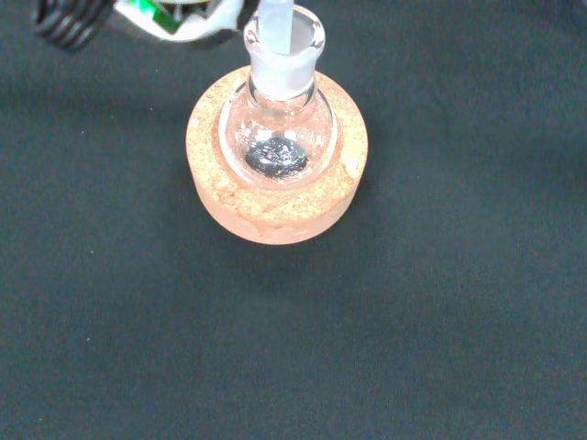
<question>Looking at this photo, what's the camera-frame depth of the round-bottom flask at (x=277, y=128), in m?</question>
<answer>0.222 m.</answer>
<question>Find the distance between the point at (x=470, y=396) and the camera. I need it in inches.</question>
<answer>9.4 in.</answer>
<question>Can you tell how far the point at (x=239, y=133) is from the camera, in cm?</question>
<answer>23.1 cm.</answer>
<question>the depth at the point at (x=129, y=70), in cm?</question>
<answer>28.3 cm.</answer>
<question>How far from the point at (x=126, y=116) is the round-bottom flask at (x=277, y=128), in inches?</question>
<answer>3.6 in.</answer>
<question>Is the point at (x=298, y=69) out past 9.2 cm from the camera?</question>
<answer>Yes.</answer>
